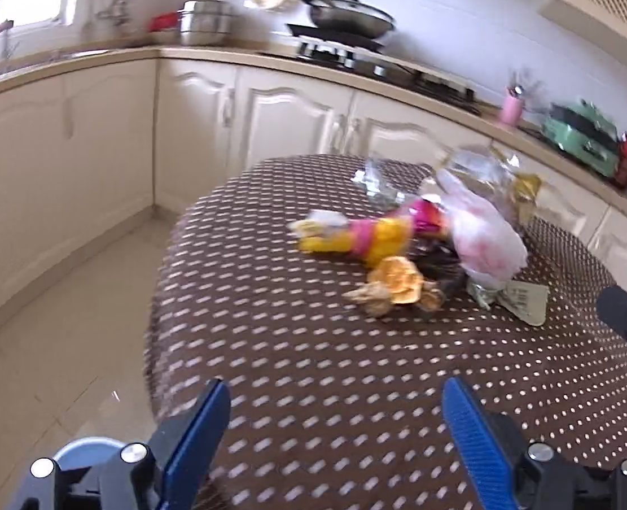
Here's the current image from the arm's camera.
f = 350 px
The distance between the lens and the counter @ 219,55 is 1.017 meters.
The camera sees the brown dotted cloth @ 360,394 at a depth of 0.168 meters.
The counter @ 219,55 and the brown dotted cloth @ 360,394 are 1.190 meters apart.
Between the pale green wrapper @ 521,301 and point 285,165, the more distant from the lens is point 285,165.
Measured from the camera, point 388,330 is 0.214 meters away.
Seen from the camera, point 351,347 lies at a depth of 0.195 meters.
